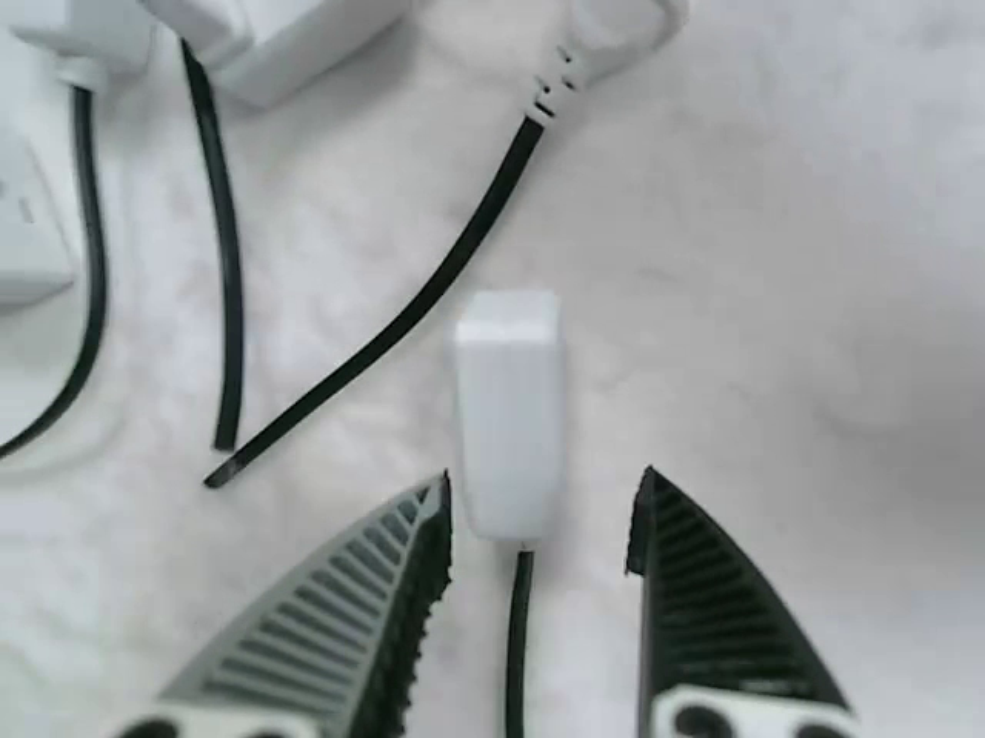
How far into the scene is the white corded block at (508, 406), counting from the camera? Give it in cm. About 15 cm
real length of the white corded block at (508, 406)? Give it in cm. About 6 cm
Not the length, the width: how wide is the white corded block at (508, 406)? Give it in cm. About 2 cm
